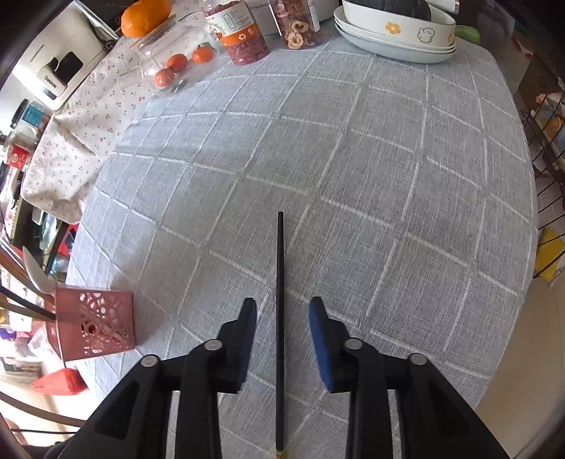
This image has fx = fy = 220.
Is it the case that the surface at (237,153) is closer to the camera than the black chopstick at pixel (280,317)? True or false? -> false
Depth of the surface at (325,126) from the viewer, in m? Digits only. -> 0.171
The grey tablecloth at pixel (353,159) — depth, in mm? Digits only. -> 159
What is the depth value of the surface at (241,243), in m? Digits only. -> 0.170
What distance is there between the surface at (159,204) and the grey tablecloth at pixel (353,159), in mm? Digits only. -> 198
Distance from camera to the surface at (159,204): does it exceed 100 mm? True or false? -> true
